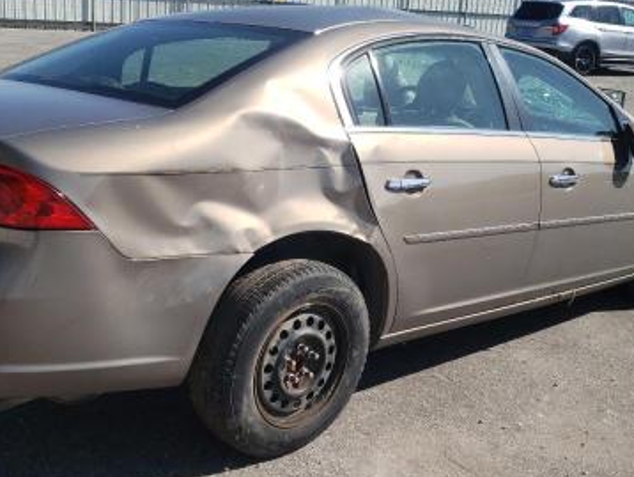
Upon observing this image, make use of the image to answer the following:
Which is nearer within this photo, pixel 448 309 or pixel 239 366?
pixel 239 366

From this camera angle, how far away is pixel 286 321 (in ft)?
10.4

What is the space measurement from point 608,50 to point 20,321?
69.1ft

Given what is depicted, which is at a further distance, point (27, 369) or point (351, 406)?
point (351, 406)

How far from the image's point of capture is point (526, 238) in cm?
407

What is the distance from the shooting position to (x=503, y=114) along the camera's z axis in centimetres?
406

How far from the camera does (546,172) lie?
4.11 meters

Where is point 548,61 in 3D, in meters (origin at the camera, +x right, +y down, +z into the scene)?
(1.15, -0.88, 4.47)

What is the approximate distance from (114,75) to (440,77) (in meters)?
1.39

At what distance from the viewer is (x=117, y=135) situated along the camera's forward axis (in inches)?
109

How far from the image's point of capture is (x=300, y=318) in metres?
3.21

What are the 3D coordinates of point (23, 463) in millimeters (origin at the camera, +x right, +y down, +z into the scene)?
(-1019, 781, 3114)

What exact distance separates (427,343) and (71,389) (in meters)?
2.23

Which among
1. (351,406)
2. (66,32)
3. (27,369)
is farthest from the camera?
(66,32)

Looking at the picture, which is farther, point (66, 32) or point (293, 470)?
point (66, 32)

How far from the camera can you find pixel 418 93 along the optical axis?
3754 mm

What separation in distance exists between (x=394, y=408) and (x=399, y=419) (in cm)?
10

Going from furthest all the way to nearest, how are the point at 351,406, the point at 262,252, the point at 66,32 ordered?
the point at 66,32 → the point at 351,406 → the point at 262,252

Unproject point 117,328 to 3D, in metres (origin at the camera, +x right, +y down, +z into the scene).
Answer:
(-0.61, 0.28, 2.74)

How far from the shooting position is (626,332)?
494 cm

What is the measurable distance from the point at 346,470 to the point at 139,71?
1.69 m

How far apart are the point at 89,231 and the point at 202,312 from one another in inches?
19.2

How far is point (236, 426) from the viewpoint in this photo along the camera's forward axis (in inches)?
122
